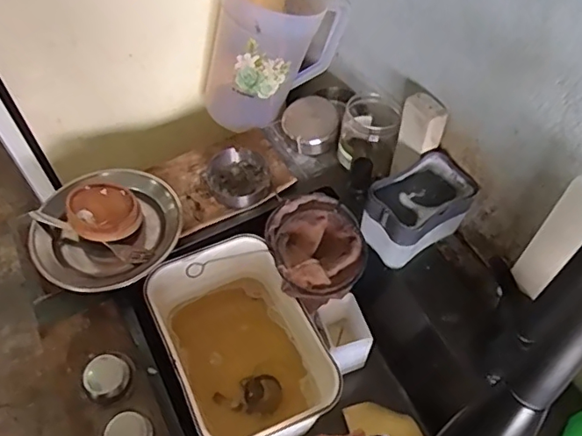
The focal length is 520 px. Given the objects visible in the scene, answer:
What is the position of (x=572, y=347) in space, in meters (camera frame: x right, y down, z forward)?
(0.168, 0.078, 0.316)

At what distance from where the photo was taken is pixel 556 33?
514 millimetres

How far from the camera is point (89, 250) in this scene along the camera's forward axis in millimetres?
780

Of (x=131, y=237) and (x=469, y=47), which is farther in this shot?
(x=131, y=237)

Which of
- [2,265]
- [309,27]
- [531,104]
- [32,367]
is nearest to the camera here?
[531,104]

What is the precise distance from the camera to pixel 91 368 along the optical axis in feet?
2.113

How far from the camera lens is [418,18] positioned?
0.703m

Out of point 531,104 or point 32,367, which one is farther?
point 32,367

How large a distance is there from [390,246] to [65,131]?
2.003ft

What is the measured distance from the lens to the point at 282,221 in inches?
31.30

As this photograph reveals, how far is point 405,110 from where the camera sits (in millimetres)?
746

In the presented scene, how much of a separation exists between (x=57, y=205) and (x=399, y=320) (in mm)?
596

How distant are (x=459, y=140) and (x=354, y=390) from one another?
537 mm

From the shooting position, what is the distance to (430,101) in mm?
716

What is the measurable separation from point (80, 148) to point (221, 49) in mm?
330

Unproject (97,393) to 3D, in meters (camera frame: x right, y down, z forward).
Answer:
(-0.235, 0.214, 0.632)

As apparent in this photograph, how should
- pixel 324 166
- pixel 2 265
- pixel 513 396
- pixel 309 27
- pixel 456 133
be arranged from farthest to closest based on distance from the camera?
pixel 2 265 > pixel 324 166 > pixel 309 27 > pixel 456 133 > pixel 513 396

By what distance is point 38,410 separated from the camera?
1.599m

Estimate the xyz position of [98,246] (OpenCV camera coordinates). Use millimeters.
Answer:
(-289, 44, 781)

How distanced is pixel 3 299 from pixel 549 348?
1908mm

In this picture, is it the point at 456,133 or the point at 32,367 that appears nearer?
the point at 456,133

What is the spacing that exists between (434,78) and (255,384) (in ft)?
1.788

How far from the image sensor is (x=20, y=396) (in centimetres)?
162.0
